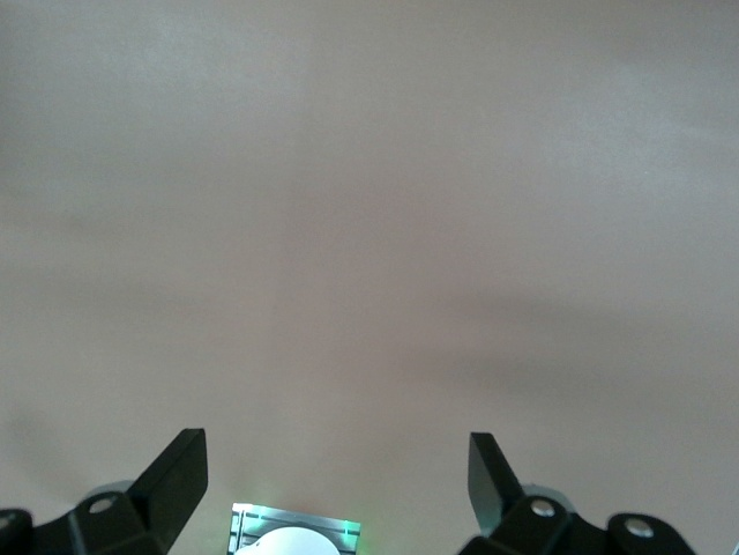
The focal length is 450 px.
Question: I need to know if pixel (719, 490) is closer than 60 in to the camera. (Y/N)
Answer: Y

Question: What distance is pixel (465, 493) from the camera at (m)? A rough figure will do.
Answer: ~0.67 m

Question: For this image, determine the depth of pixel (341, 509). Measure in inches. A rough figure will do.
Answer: ~27 in

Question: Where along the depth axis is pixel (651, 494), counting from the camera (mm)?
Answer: ~663 mm

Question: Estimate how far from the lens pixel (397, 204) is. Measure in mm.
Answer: ~561 mm

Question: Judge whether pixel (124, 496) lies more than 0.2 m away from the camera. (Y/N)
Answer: N

